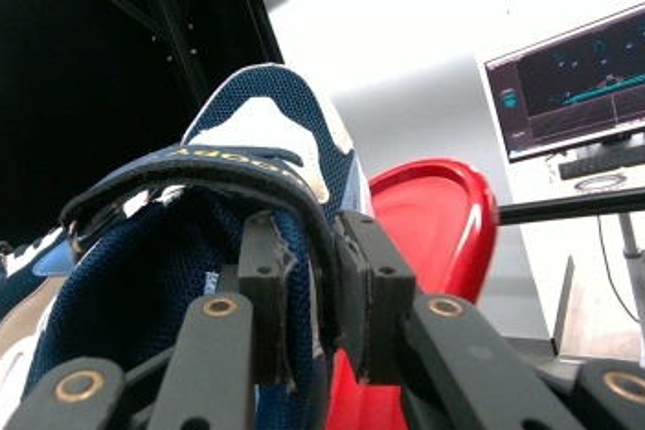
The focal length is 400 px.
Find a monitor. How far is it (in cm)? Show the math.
Location: (577, 87)
Opposite edges: (570, 31), (604, 142)
Size in the image = √((604 − 570)² + (142 − 31)²) = 116 px
Real size ≈ 36.3 cm
Distance from the camera = focal length × real size / size in the image = 400 × 36.3 / 116 = 125.2 cm
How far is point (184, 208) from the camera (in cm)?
12.4
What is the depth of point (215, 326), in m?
0.065
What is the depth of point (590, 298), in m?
1.750
